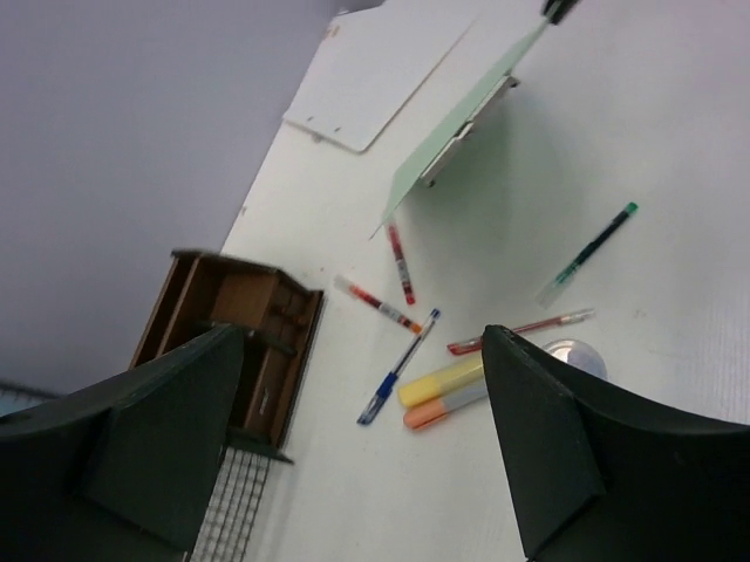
> Reading the image from its top edge downward, does the yellow highlighter at pixel 443,381 come before the red pen at pixel 394,237?
No
> Which is nearer to bumping into the top border of the picture: the red pen at pixel 394,237 or the blue pen at pixel 383,391?
The red pen
